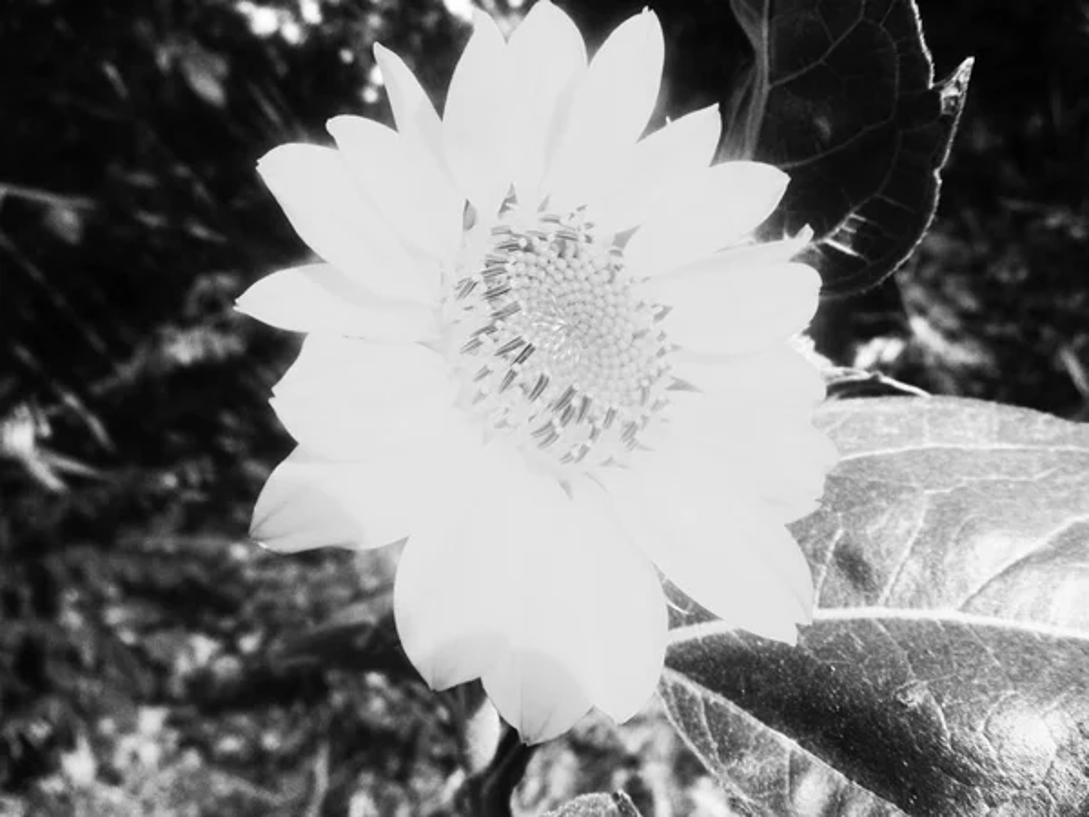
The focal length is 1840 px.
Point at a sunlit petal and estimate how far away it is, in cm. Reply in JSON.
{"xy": [481, 118], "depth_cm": 31.5}
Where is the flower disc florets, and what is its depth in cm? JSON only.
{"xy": [559, 344], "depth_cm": 35.8}
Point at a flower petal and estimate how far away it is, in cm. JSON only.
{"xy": [467, 570], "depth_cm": 30.2}
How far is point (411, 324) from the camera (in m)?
0.318
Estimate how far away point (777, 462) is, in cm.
32.6
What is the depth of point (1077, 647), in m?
0.346
